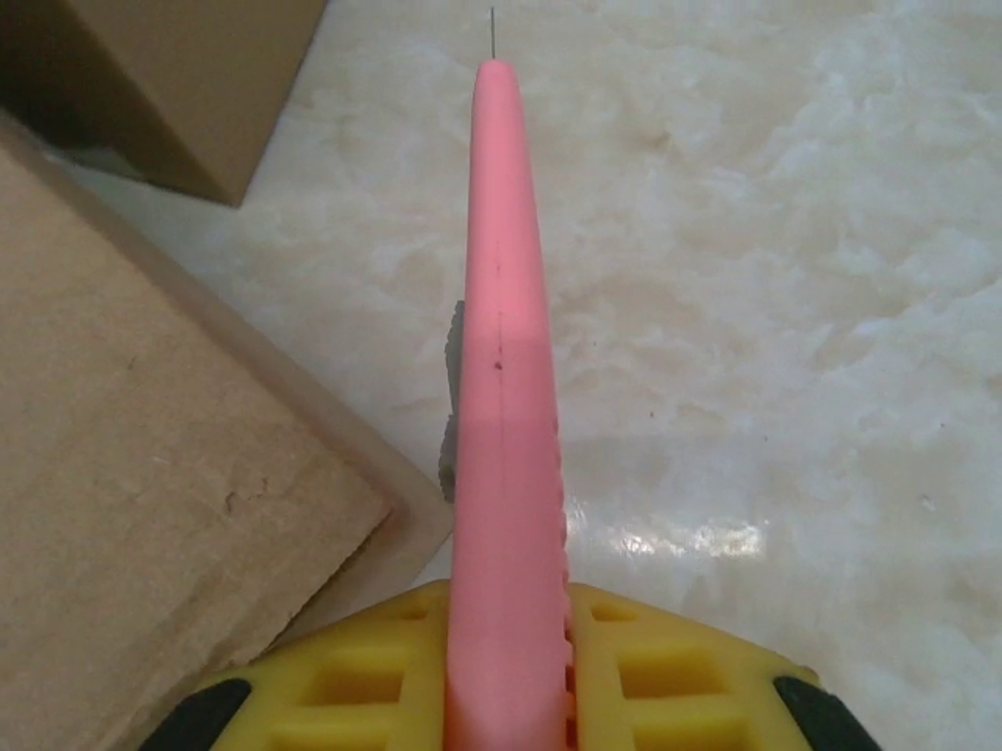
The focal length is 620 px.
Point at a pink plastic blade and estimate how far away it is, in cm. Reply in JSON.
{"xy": [506, 703], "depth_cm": 6.0}
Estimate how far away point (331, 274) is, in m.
0.248
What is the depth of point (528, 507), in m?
0.071
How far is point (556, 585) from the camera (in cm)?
6.9
